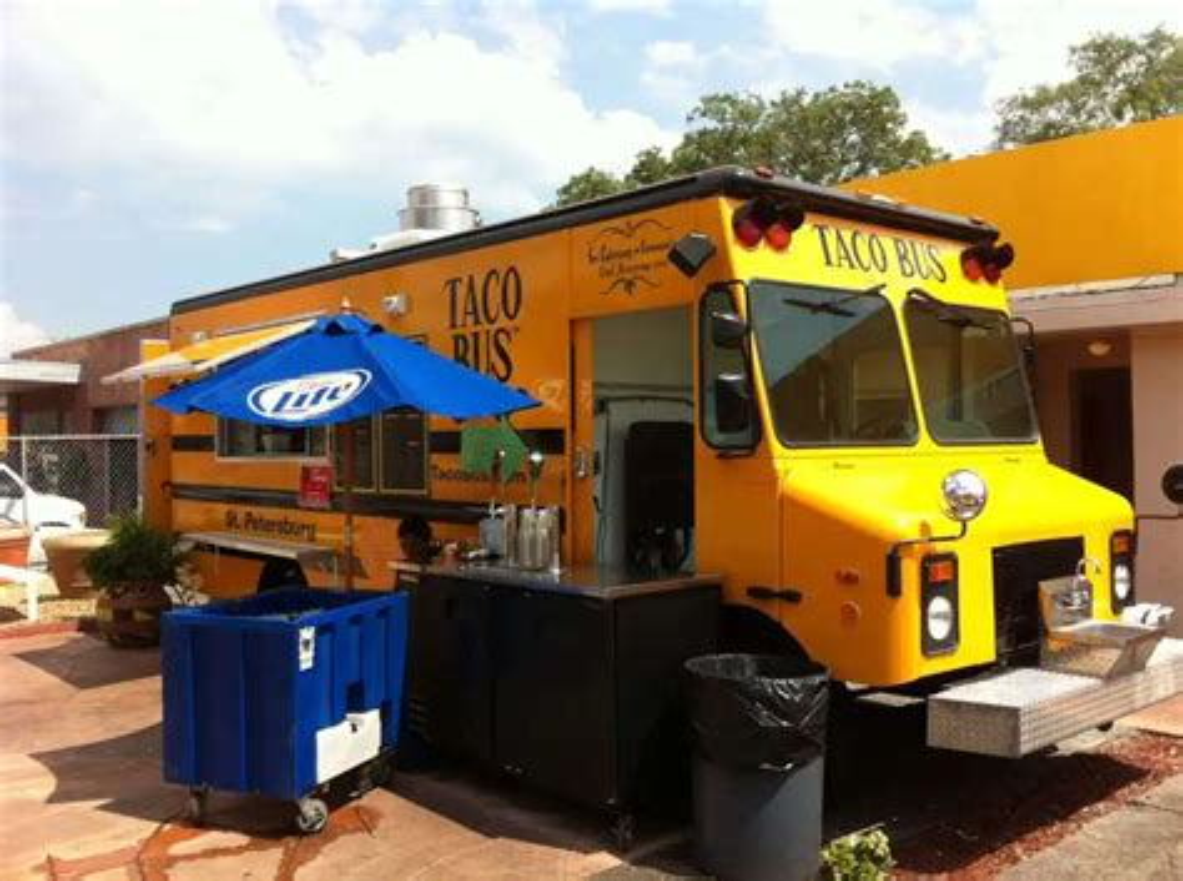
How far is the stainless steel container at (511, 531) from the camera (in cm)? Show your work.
Opposite edges: (510, 503), (510, 566)
Actual span: about 31.4 cm
Span in pixels = 566 - 503 = 63 px
Focal length: about 1160 px
Distance = focal length * actual span / span in pixels = 1160 * 31.4 / 63 = 578.2 cm
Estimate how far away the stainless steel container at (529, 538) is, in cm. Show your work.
Opposite edges: (528, 506), (528, 569)
Actual span: about 30.6 cm
Span in pixels = 569 - 506 = 63 px
Distance = focal length * actual span / span in pixels = 1160 * 30.6 / 63 = 563.4 cm
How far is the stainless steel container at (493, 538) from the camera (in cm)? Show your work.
Opposite edges: (493, 515), (493, 556)
Actual span: about 20.9 cm
Span in pixels = 556 - 515 = 41 px
Distance = focal length * actual span / span in pixels = 1160 * 20.9 / 41 = 591.3 cm
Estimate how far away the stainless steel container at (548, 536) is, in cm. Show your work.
Opposite edges: (548, 506), (549, 573)
Actual span: about 32.4 cm
Span in pixels = sqrt((549 - 548)^2 + (573 - 506)^2) = 67 px
Distance = focal length * actual span / span in pixels = 1160 * 32.4 / 67 = 561.0 cm
